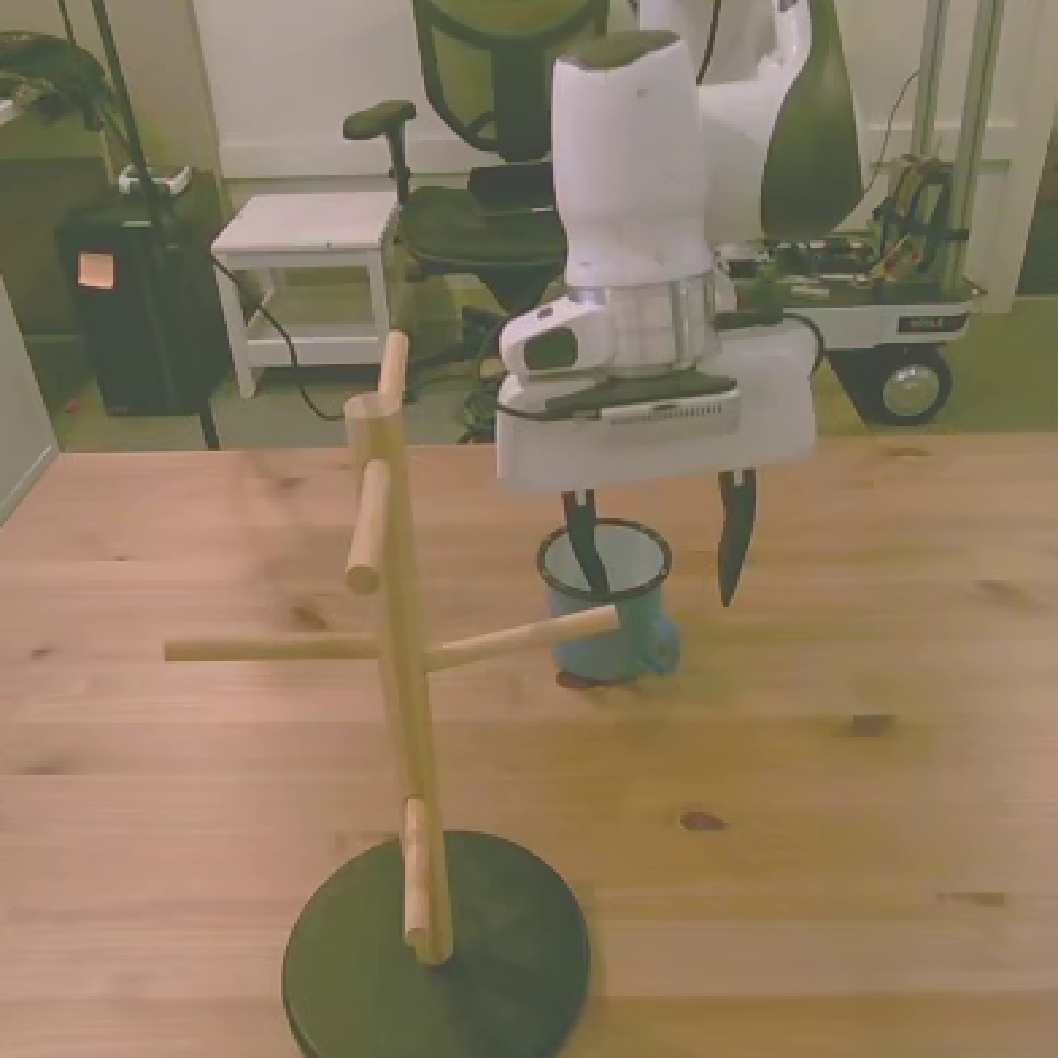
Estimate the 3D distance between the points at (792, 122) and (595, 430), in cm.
21.0
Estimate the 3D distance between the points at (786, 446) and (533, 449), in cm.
15.6
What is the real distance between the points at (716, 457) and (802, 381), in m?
0.07
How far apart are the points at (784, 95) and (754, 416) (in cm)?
18.7
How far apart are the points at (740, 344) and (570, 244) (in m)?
0.12
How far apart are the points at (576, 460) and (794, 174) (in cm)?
21.0
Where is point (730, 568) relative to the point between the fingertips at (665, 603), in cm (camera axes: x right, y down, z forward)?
3.9, -2.4, -1.9
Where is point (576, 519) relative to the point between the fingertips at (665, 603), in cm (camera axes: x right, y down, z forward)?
-6.1, -5.6, -3.4
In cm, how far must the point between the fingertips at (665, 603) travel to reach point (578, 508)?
9.3
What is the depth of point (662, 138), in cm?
56.9
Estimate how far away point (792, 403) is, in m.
0.65
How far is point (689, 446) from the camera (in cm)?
65.3
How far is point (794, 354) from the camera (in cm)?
63.6
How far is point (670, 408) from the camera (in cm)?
64.5
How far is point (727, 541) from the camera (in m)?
0.68
